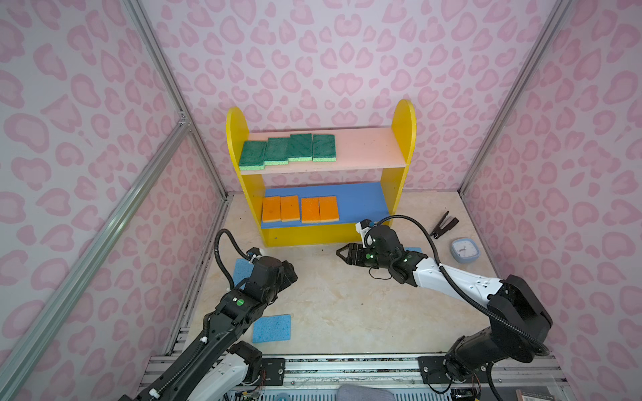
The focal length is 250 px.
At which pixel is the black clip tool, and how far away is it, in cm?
(438, 231), 105.0 cm
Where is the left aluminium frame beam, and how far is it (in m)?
(169, 146), 0.826 m
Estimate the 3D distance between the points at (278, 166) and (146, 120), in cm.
44.5
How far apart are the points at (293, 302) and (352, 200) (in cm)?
44.0
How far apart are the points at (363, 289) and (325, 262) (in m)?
0.182
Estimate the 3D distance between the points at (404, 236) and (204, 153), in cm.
91.9
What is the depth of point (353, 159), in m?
0.755
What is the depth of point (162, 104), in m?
0.837
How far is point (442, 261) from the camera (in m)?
0.990
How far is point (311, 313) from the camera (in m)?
0.866
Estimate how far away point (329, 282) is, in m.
0.937
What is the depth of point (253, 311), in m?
0.538
